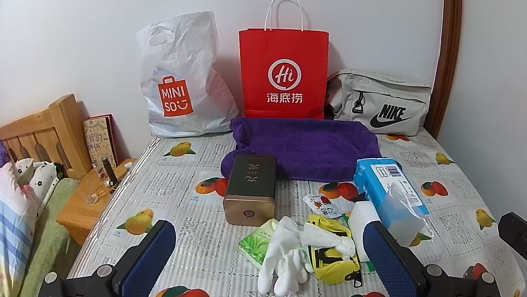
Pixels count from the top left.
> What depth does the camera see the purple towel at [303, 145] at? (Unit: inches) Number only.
22
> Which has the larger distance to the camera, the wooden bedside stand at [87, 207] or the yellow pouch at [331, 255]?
wooden bedside stand
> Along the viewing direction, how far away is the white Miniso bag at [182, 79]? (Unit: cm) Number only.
47
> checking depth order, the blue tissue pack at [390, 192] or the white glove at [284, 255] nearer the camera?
white glove
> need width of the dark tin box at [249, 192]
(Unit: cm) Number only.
8
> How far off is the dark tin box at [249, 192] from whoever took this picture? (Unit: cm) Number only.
34
